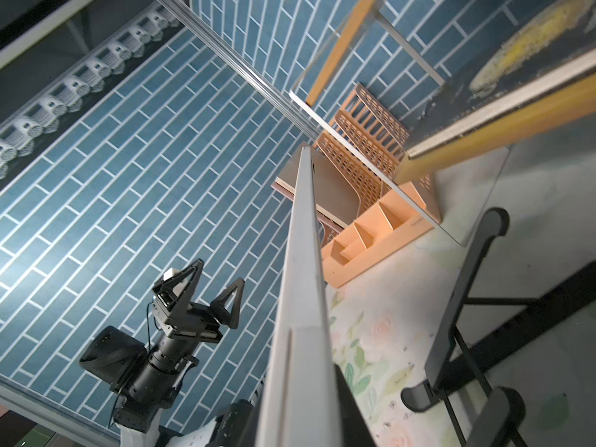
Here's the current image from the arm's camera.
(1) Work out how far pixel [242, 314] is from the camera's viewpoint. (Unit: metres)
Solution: 0.747 m.
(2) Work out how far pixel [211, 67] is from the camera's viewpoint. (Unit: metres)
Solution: 0.825 m.
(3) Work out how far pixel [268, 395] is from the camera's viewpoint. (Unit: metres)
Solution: 0.054 m.
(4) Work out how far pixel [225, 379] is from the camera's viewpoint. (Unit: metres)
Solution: 0.695 m.
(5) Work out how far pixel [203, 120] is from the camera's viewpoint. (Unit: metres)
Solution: 0.790 m.
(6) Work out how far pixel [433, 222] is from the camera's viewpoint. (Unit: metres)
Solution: 0.426 m.
